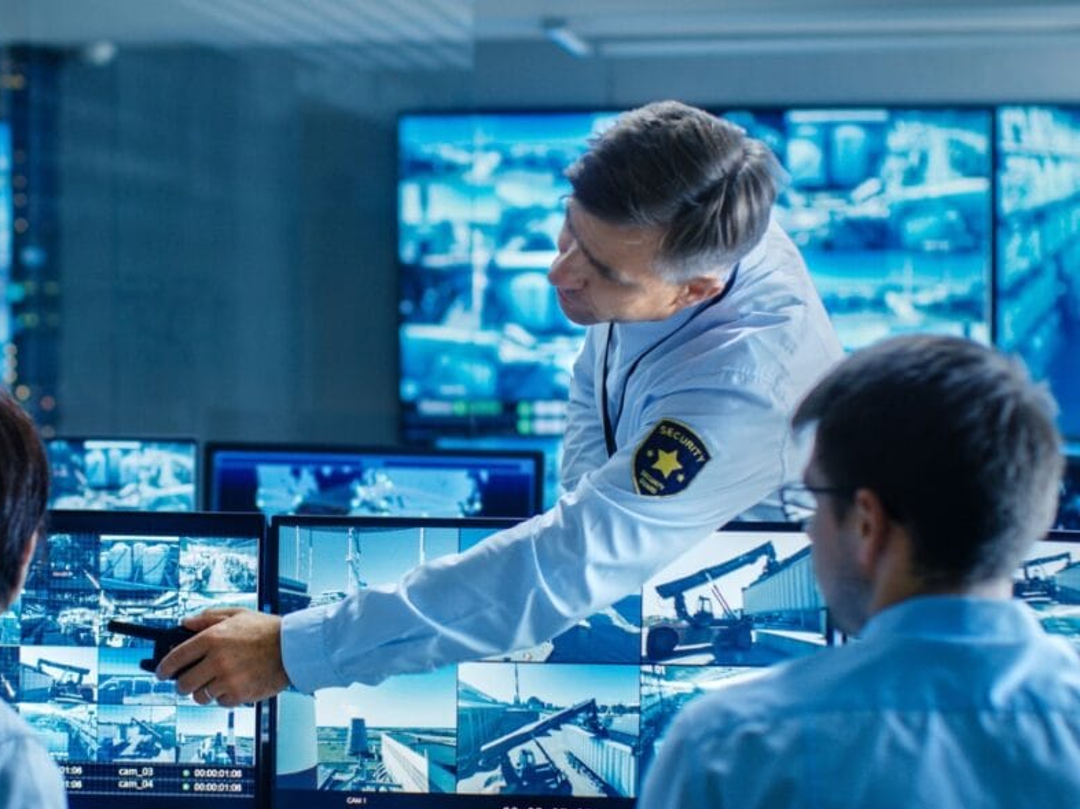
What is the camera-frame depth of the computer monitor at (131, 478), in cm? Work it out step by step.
Edges: (50, 473), (199, 475)
True size parallel to the image plane ≈ 29.4 cm
Size in the image = √((199 − 50)² + (475 − 473)²) = 149 px
Focal length ≈ 1570 px
Distance = focal length × true size / size in the image = 1570 × 29.4 / 149 = 309.8 cm
